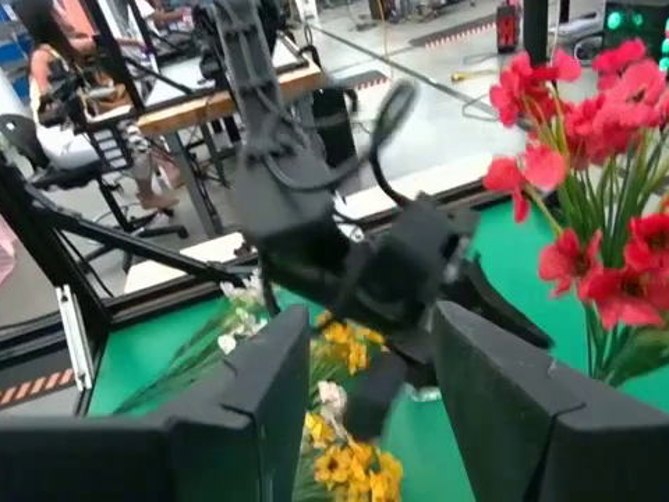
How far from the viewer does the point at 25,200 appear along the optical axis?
0.589 metres

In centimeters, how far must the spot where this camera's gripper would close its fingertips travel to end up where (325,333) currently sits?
46.4

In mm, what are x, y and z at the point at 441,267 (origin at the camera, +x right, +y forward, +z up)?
(68, 291, -10)

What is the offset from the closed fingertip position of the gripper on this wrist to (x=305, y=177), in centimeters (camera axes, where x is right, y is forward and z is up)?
(-2.6, 17.1, 6.3)

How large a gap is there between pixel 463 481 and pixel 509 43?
459.1 centimetres

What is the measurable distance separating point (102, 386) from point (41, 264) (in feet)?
0.651

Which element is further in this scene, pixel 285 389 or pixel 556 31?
pixel 556 31

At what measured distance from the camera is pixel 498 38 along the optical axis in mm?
4304

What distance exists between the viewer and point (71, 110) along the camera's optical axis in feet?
5.995

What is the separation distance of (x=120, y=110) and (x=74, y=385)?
166.1cm

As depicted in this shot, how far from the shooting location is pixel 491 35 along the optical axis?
4722mm

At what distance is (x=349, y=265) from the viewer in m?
0.315

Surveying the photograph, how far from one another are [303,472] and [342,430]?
5.4 cm

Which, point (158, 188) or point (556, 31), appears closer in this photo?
point (158, 188)

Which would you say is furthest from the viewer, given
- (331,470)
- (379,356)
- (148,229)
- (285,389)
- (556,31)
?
(556,31)

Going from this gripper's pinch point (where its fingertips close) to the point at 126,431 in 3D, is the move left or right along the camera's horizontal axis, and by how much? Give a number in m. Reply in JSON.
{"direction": "left", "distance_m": 0.024}

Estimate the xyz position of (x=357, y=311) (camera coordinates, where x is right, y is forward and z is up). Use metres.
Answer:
(0.016, 0.311, -0.042)

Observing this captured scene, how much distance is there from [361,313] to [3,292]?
3130 millimetres

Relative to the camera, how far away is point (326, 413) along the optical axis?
0.455 m

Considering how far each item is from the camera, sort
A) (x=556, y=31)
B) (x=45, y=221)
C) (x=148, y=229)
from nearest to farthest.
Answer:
(x=45, y=221), (x=148, y=229), (x=556, y=31)

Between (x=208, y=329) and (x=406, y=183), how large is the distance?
478 millimetres

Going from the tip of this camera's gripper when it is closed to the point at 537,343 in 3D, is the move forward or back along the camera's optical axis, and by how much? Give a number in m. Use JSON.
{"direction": "forward", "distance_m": 0.211}

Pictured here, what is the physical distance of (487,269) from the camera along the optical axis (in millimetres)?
645

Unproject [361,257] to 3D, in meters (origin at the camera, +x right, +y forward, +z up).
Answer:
(0.018, 0.307, -0.004)

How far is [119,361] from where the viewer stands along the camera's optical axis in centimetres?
64.3

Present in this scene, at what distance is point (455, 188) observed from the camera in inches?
32.13
